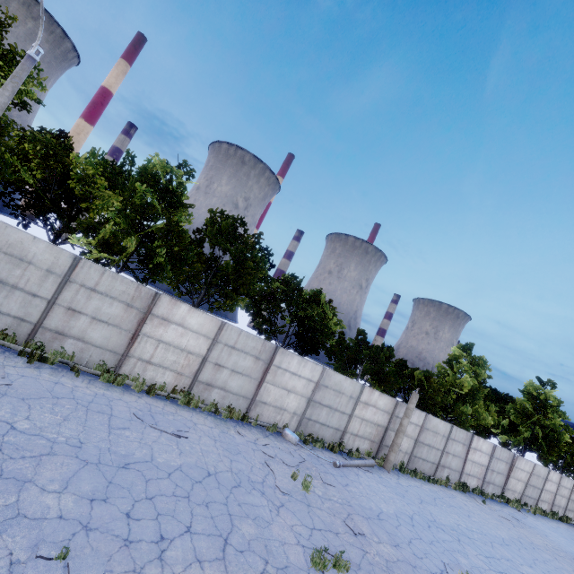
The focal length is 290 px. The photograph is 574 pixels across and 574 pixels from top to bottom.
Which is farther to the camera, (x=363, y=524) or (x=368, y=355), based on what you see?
(x=368, y=355)

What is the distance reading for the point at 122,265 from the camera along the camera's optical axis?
1633 cm

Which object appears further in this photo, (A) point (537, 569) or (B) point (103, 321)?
(A) point (537, 569)

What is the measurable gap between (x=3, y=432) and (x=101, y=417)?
242 cm

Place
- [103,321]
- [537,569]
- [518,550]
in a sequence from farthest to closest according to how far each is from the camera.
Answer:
[518,550] → [537,569] → [103,321]

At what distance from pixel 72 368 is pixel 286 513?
340 inches

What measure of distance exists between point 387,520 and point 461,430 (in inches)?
535

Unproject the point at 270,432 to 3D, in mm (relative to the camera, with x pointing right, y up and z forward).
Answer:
(-779, -6844, 13477)

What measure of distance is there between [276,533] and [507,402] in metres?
41.4

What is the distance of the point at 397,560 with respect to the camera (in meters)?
8.41

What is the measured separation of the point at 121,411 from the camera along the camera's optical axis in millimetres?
9227

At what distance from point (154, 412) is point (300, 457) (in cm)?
628

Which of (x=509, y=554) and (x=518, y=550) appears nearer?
(x=509, y=554)

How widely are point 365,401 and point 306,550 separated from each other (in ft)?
34.4

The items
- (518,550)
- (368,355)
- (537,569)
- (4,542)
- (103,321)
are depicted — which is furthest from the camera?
(368,355)

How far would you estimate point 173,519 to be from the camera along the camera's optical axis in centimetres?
608

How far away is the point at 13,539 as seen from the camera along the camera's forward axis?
434 cm

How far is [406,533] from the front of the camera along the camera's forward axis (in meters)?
10.3

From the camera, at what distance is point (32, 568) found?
4078 millimetres

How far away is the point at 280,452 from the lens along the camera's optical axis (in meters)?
11.9

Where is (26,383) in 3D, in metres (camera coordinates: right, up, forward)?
(-7.52, -2.78, 8.28)

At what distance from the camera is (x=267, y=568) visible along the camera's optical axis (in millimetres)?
6016

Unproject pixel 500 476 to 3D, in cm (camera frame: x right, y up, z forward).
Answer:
(1693, -1502, 2272)
